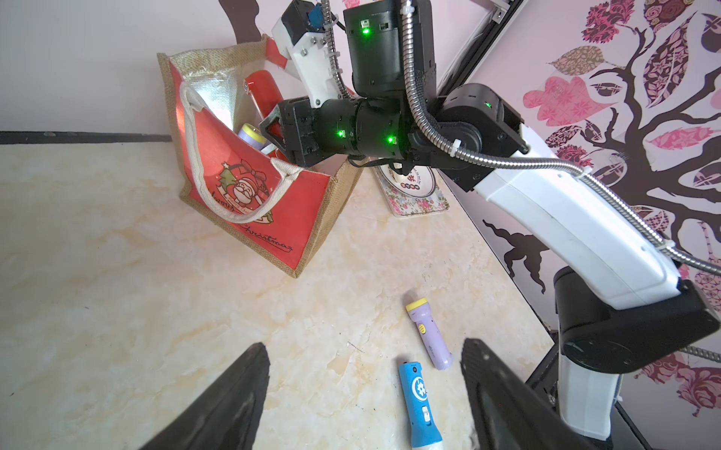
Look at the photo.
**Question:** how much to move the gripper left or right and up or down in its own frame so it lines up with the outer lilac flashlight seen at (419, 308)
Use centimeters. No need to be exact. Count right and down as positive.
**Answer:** 11, 29

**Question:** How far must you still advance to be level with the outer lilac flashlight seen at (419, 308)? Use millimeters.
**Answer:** 301

